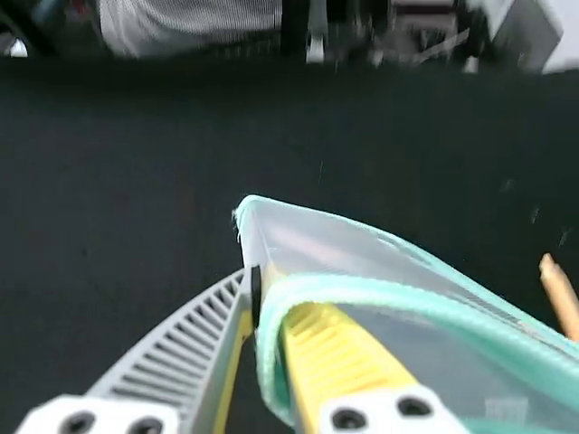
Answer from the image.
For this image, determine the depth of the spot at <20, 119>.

About 43 centimetres.

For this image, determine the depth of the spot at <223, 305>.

About 11 centimetres.

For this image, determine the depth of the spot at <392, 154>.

About 42 centimetres.

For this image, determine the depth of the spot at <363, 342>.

About 9 centimetres.

